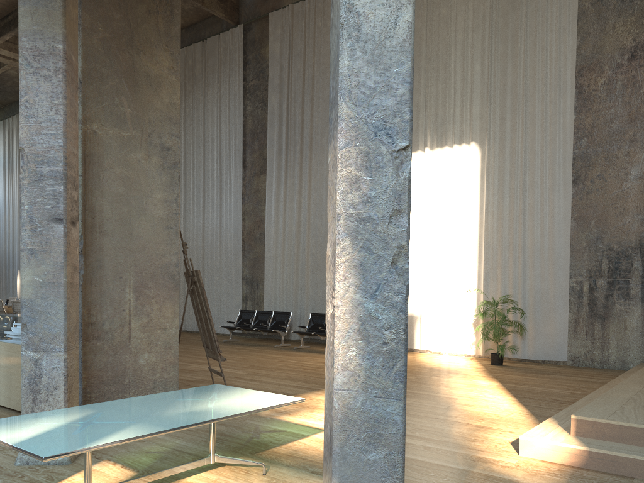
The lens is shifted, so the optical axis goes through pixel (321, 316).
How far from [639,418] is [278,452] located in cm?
294

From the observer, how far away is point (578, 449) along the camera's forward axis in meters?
4.25

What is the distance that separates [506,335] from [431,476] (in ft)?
22.7

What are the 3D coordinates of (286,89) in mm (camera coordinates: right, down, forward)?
(-918, -5855, 14280)

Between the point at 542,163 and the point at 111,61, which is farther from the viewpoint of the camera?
the point at 542,163

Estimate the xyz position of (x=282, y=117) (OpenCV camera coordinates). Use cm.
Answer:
(-103, -521, 1452)

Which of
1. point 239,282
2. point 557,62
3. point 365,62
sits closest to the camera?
point 365,62

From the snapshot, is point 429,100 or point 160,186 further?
point 429,100

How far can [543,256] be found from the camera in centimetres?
1053

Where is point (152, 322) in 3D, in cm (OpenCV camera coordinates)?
(-172, 7, 561)

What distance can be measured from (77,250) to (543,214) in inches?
347

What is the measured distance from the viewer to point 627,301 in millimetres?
9845

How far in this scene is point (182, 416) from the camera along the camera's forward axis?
131 inches

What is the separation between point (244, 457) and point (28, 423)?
170 centimetres

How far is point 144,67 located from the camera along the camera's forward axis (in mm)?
5427

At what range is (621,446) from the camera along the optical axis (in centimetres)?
426

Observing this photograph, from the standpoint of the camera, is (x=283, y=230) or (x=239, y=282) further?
(x=239, y=282)

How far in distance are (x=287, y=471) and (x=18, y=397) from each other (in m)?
3.36

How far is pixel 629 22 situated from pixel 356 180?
33.3ft

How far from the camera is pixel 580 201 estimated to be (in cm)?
1027

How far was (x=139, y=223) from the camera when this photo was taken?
545 cm

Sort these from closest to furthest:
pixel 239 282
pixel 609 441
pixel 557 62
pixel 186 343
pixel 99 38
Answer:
1. pixel 609 441
2. pixel 99 38
3. pixel 557 62
4. pixel 186 343
5. pixel 239 282

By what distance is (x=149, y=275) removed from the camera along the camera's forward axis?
18.3 ft
